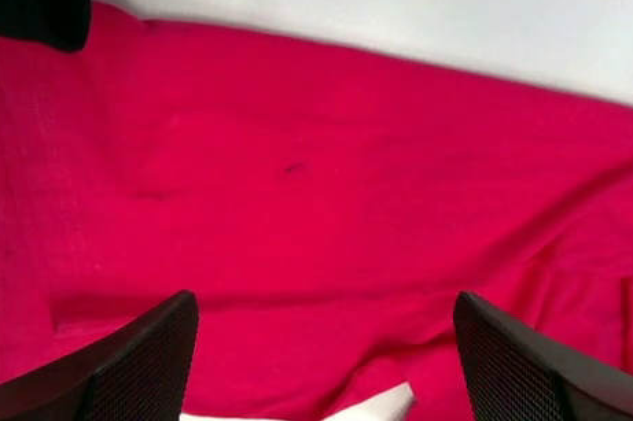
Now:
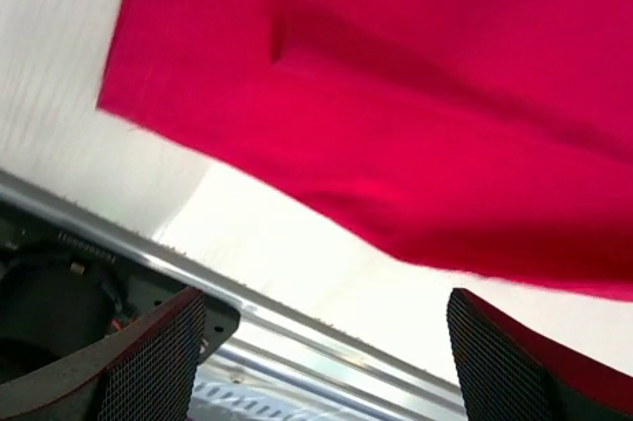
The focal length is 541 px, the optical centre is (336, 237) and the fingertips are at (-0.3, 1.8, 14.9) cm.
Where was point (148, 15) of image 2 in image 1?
out of view
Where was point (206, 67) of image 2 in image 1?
[18, 348]
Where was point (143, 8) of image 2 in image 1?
out of view
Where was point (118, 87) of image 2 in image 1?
out of view
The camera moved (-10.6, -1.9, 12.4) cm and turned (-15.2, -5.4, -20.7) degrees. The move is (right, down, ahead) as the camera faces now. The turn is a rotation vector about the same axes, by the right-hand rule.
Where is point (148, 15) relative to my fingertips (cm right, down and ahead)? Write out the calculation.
In image 1: out of view, so can't triangulate
Depth by eye ≈ 20.7 cm
Right of the camera = (x - centre x) · depth / focal length = (148 - 336) · 20.7 / 541 = -7.2 cm
Down from the camera = (y - centre y) · depth / focal length = (15 - 237) · 20.7 / 541 = -8.5 cm
Offset = (right, down, depth) - fingertips = (-7.2, -8.5, 20.7) - (-0.3, 1.8, 14.9) = (-6.9, -10.3, 5.8) cm
Would closing now pinch that exact spot? no
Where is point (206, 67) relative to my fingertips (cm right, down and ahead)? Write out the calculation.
In image 1: (18, 348)
Lens distortion: small
Corrected for the turn = (18, 348) rotated by (15.2, 5.4, 20.7) degrees = (88, 99)
Parallax in x = 88 - 206 = -118 px
Pixels from centre = 88 - 336 = -248 px
Depth = (focal length · move right - pixels from centre · move ahead) / parallax = (541 · (-10.6) - (-248) · 12.4) / (-118) = (-5734.6 - (-3075.2)) / (-118) = -2659.4 / (-118) = 22.5 cm
Right of the camera = (x - centre x) · depth / focal length = (206 - 336) · 22.5 / 541 = -5.4 cm
Down from the camera = (y - centre y) · depth / focal length = (67 - 237) · 22.5 / 541 = -7.1 cm
Offset = (right, down, depth) - fingertips = (-5.4, -7.1, 22.5) - (-0.3, 1.8, 14.9) = (-5.1, -8.9, 7.6) cm
Would closing now pinch that exact spot? no
